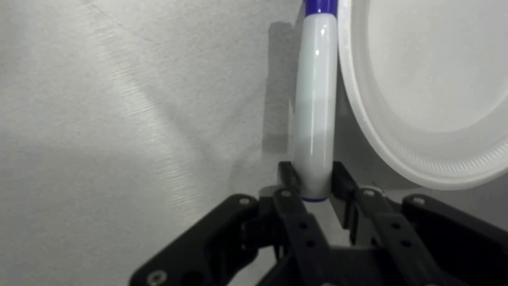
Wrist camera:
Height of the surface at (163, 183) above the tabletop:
0.0 cm
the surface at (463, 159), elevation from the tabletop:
2.5 cm
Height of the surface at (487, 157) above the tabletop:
2.8 cm
